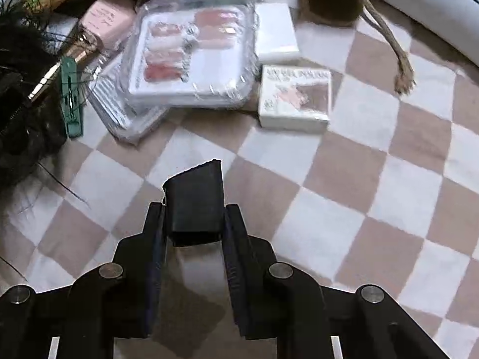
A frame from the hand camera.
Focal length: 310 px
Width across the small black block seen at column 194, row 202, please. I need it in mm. Probably around 21 millimeters.
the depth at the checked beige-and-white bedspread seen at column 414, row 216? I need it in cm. Roughly 13.0 centimeters from the viewpoint.
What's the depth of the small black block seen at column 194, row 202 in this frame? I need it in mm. Depth: 109 millimeters.
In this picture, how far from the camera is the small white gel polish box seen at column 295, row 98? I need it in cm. Roughly 15.4 centimeters from the viewpoint.
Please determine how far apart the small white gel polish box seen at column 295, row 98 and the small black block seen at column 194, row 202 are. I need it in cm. That's roughly 8.2 centimeters.
